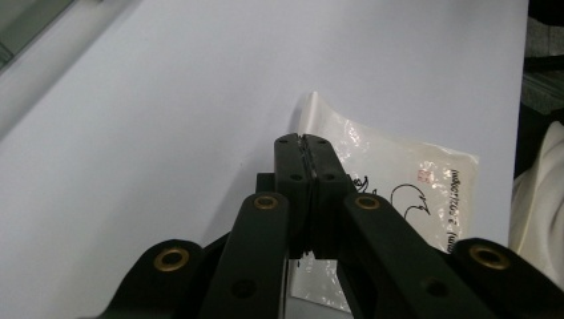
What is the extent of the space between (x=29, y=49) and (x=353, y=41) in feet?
0.497

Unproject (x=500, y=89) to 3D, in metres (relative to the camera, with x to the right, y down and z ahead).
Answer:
(0.121, -0.039, 0.159)

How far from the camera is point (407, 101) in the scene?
14.6cm

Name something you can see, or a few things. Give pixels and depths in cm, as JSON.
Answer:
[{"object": "small plastic bag", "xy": [391, 185], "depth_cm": 12.5}]

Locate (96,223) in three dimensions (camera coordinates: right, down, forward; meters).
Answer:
(-0.068, 0.023, 0.104)

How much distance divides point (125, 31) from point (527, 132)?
298mm

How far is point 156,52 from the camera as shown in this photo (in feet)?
0.439

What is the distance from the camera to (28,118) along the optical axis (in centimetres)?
11.4

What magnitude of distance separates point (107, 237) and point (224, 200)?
43 mm

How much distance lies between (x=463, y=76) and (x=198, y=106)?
0.466ft

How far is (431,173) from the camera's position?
13.2cm

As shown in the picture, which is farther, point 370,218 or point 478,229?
point 478,229

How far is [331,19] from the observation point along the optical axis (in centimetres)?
15.8

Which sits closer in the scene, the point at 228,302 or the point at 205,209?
the point at 228,302

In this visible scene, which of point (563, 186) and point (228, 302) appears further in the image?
point (563, 186)

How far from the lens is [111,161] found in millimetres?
113

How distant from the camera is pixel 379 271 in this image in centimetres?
5.5

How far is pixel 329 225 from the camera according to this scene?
8.1 cm
